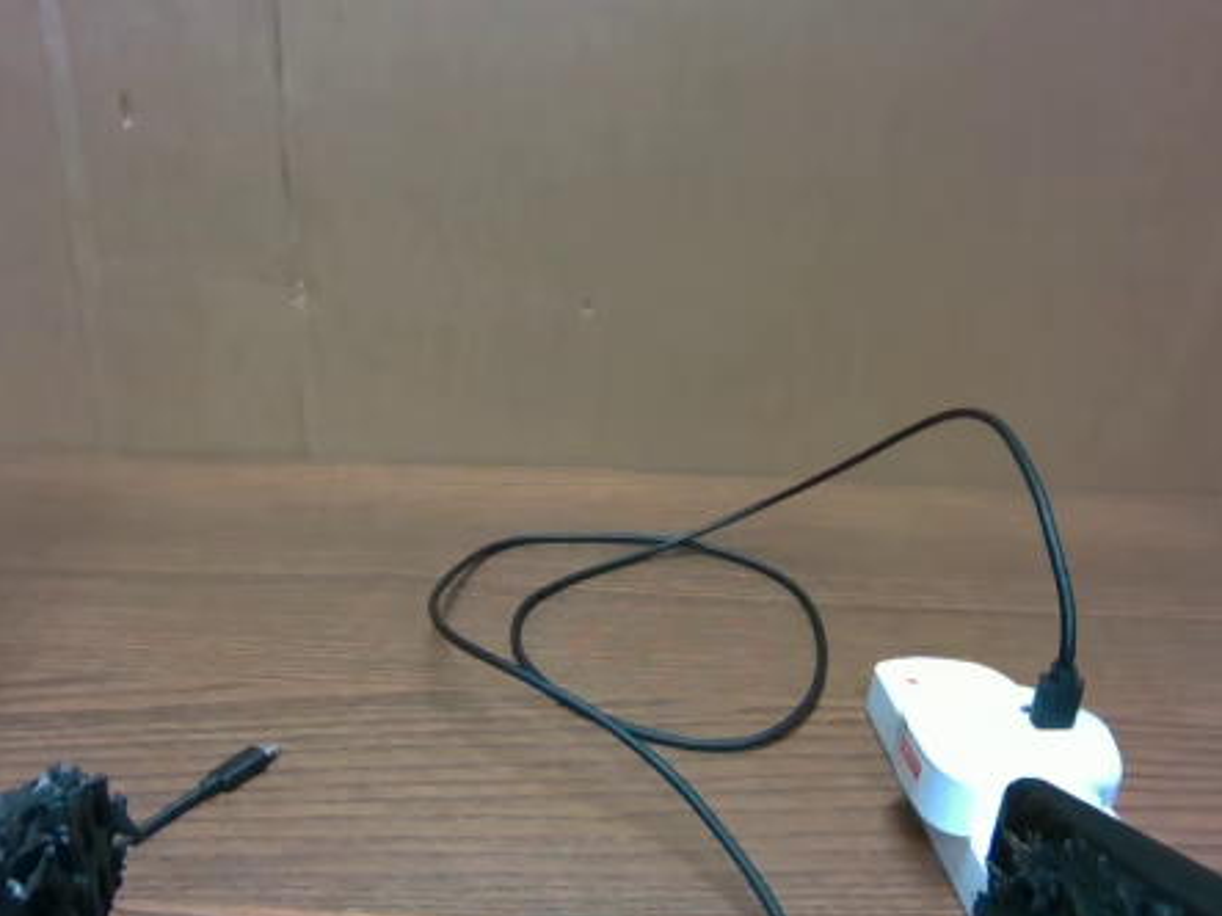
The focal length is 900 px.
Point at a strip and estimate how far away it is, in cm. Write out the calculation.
Position in the image: (961, 751)
Endpoints: (909, 796), (1084, 709)
Apparent span = sqrt((1084 - 909)^2 + (796 - 709)^2) = 195 px
Physical span: about 6.5 cm
Distance = focal length * physical span / apparent span = 900 * 6.5 / 195 = 30.0 cm
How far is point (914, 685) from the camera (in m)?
0.369
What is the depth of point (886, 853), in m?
0.327
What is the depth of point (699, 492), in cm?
60.4
